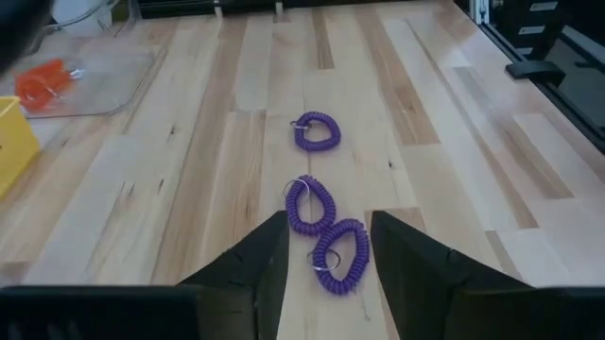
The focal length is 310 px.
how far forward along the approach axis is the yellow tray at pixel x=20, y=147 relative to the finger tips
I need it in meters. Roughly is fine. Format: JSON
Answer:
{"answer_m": 0.19}
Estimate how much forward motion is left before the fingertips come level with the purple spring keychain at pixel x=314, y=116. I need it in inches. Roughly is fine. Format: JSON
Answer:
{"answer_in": 9}
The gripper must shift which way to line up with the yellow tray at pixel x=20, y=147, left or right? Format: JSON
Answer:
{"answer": "left"}
